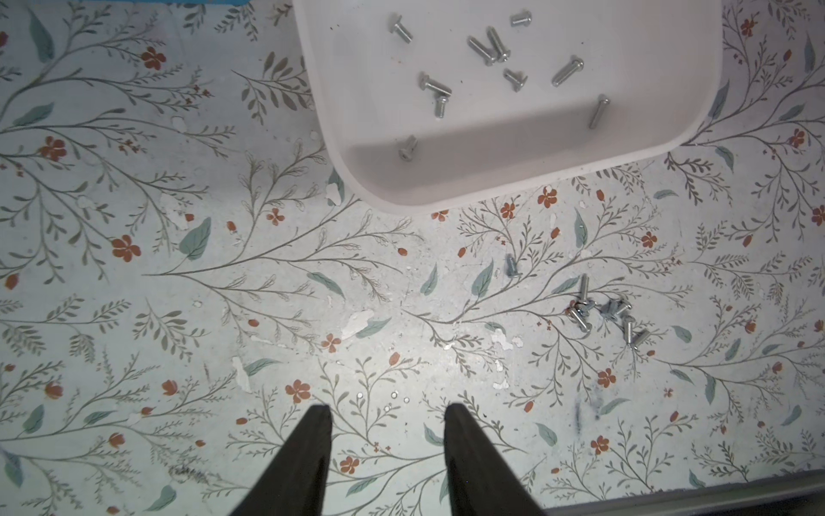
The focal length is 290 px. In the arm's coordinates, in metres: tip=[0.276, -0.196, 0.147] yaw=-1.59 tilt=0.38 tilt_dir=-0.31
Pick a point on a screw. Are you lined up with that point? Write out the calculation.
Screw: at (577, 63)
Where the gripper would land: (375, 302)
Offset right in the picture ≈ 0.163 m
Offset up in the picture ≈ 0.179 m
Picture right, in the arm's axes = (cos(yaw), sin(yaw)) = (cos(-1.59), sin(-1.59)) = (-0.019, -1.000)
Picture up, in the arm's axes = (-sin(yaw), cos(yaw)) = (1.000, -0.019)
Move = offset right × picture right + offset up × picture up = 0.163 × (-0.019, -1.000) + 0.179 × (1.000, -0.019) = (0.176, -0.166) m
Target = tip + move = (0.276, -0.196) + (0.176, -0.166) = (0.452, -0.362) m
Distance to move = √(0.176² + (-0.166)²) = 0.242 m
Lined up (within 0.02 m)? 0.242 ≥ 0.02, so no
